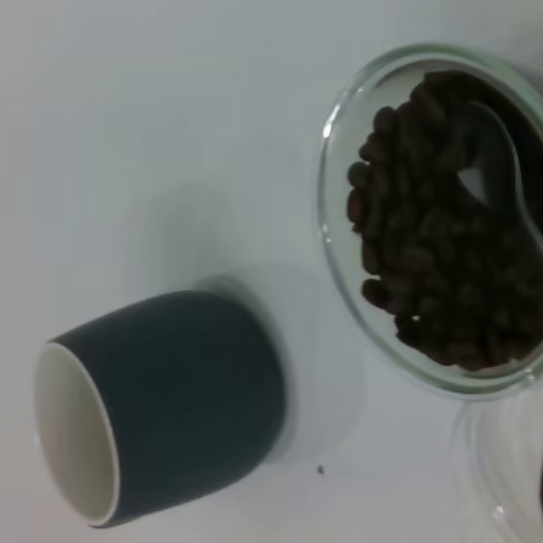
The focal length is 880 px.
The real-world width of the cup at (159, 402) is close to 11.1 centimeters.
